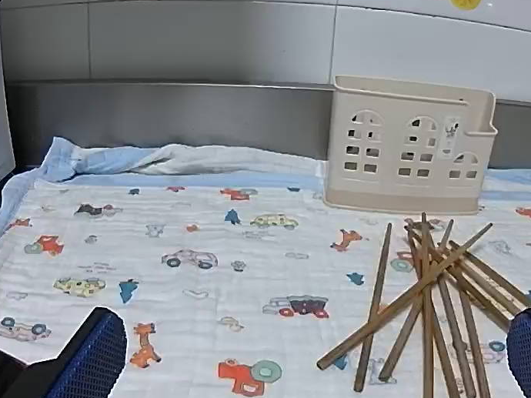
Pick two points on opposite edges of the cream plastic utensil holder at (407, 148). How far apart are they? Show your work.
Physical span ≈ 18.9 cm
Opposite edges: (329, 140), (490, 154)
Span in the image = √((490 − 329)² + (154 − 140)²) = 162 px
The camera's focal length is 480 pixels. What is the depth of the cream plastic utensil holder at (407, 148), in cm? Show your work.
Distance = focal length × physical span ÷ span in the image = 480 × 18.9 ÷ 162 = 56.0 cm
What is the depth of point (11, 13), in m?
0.530
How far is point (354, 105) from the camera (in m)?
0.499
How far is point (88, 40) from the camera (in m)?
0.564
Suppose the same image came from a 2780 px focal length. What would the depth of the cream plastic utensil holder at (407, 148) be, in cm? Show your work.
Distance = focal length × physical span ÷ span in the image = 2780 × 18.9 ÷ 162 = 324.3 cm
